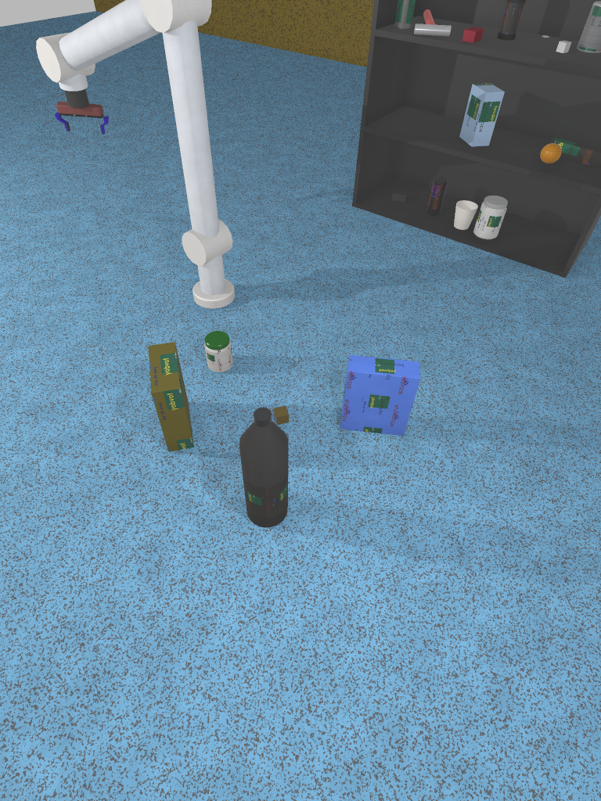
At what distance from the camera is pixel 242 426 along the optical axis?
1.183m

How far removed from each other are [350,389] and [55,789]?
0.850 metres

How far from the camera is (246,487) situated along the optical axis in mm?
924

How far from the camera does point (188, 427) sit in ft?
3.546

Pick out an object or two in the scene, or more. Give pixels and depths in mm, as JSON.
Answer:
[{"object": "block", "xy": [281, 414], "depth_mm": 1172}, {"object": "bottle", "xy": [264, 470], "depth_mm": 847}]

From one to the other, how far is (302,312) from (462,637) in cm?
99.0

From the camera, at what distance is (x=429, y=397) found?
49.82 inches

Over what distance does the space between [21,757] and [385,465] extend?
832 mm

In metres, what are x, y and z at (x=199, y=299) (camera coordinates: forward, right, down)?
(1.487, -0.314, -0.312)

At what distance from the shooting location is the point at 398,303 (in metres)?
1.546

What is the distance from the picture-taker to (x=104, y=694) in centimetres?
79.1

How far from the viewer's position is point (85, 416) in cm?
119.2

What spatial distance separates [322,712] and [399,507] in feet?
1.377

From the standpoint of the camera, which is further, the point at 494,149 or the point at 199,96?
the point at 494,149

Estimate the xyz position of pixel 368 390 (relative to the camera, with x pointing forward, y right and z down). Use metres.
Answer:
(1.075, 0.153, -0.022)

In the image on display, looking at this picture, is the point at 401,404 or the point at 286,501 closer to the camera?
the point at 286,501

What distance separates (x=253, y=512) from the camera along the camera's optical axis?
38.18 inches
